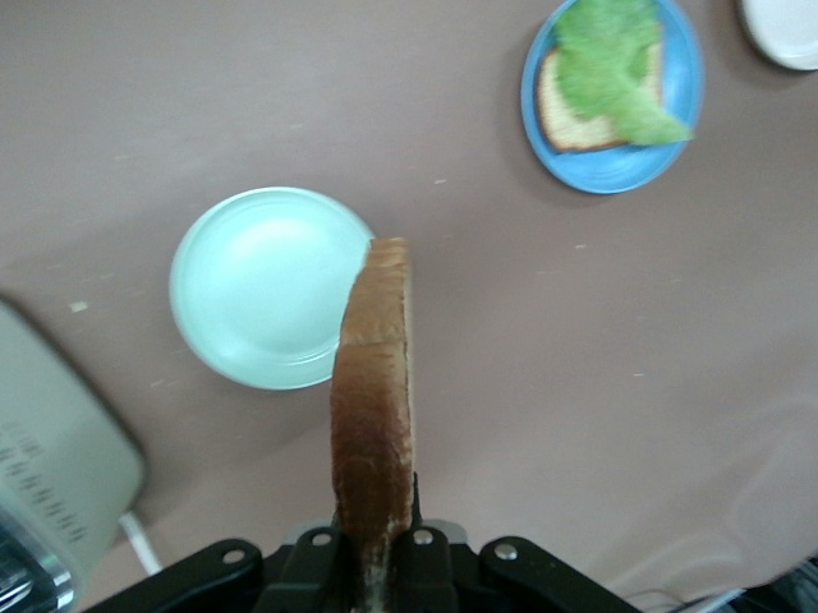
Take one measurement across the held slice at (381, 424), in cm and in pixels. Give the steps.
Real span ≈ 1.8 cm
Opposite edges: (331, 426), (413, 424)
Span in pixels = √((413 − 331)² + (426 − 424)²) = 82 px
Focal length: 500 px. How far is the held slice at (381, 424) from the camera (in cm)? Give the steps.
Depth = focal length × real span ÷ span in pixels = 500 × 1.8 ÷ 82 = 11.0 cm
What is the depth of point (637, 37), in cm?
46.6
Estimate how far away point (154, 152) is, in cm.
44.1
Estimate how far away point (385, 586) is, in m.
0.109
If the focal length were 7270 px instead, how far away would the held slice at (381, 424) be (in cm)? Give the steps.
Depth = focal length × real span ÷ span in pixels = 7270 × 1.8 ÷ 82 = 159.6 cm
